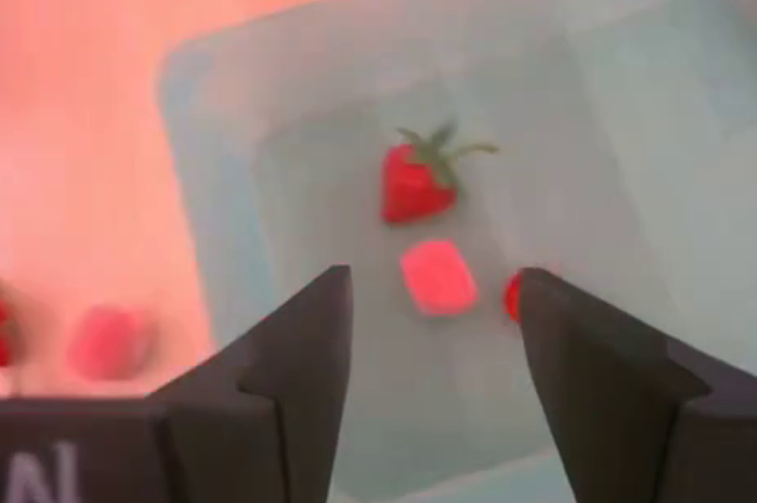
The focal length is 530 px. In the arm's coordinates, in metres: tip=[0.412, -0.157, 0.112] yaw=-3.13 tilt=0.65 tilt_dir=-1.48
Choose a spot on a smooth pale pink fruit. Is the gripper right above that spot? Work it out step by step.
Smooth pale pink fruit: at (438, 280)
Going straight down, the gripper lands at: (420, 338)
Gap right in the image ≈ 0.007 m
Gap up in the image ≈ 0.021 m
Image right, in the arm's axes = (cos(yaw), sin(yaw)) = (cos(-3.13), sin(-3.13)) = (-1.000, -0.012)
Image up, in the arm's axes = (-sin(yaw), cos(yaw)) = (0.012, -1.000)
Move = gap right · image right + gap up · image up = 0.007 · (-1.000, -0.012) + 0.021 · (0.012, -1.000) = (-0.007, -0.021) m
Target = tip + move = (0.412, -0.157) + (-0.007, -0.021) = (0.405, -0.178) m
Distance to move = √((-0.007)² + (-0.021)²) = 0.022 m
Lined up (within 0.02 m)? 0.022 ≥ 0.02, so no
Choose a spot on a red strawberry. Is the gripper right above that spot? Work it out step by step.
Red strawberry: at (421, 183)
Going straight down, the gripper lands at: (420, 338)
Gap right in the image ≈ 0.001 m
Gap up in the image ≈ 0.058 m
Image right, in the arm's axes = (cos(yaw), sin(yaw)) = (cos(-3.13), sin(-3.13)) = (-1.000, -0.012)
Image up, in the arm's axes = (-sin(yaw), cos(yaw)) = (0.012, -1.000)
Move = gap right · image right + gap up · image up = 0.001 · (-1.000, -0.012) + 0.058 · (0.012, -1.000) = (0.000, -0.058) m
Target = tip + move = (0.412, -0.157) + (0.000, -0.058) = (0.412, -0.215) m
Distance to move = √(0.000² + (-0.058)²) = 0.058 m
Lined up (within 0.02 m)? 0.058 ≥ 0.02, so no
